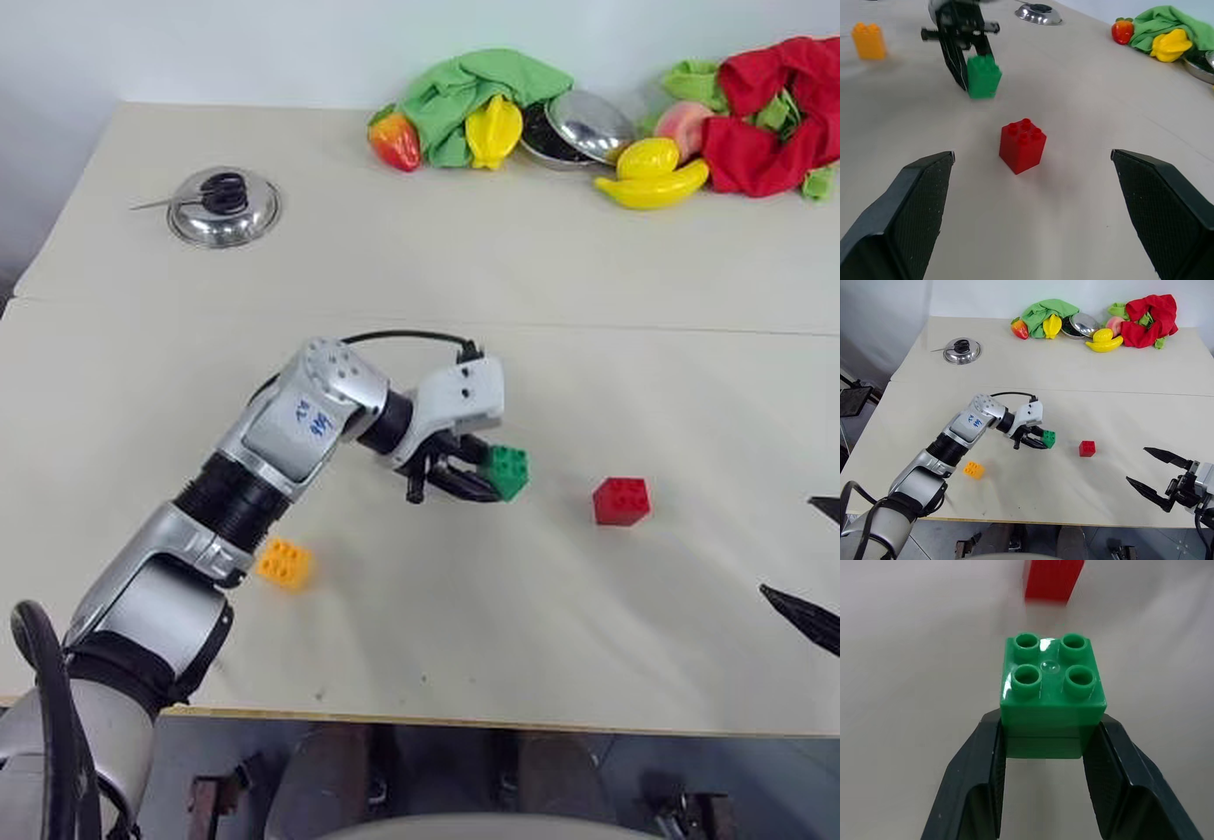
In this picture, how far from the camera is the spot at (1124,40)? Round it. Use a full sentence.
Measured from the camera, the spot at (1124,40) is 61 centimeters away.

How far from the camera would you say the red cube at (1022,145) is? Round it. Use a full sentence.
The red cube at (1022,145) sits 21 centimeters from the camera.

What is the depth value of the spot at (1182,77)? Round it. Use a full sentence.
The spot at (1182,77) is at a depth of 53 centimeters.

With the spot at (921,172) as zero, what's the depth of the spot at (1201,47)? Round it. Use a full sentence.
Depth-wise, the spot at (1201,47) exceeds the spot at (921,172) by 46 centimeters.

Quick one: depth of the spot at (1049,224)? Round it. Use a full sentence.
By my estimate, the spot at (1049,224) is 20 centimeters from the camera.

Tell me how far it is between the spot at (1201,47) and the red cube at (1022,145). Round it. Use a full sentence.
The segment joining the spot at (1201,47) and the red cube at (1022,145) has a length of 57 centimeters.

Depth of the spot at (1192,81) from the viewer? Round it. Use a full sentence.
Measured from the camera, the spot at (1192,81) is 53 centimeters away.

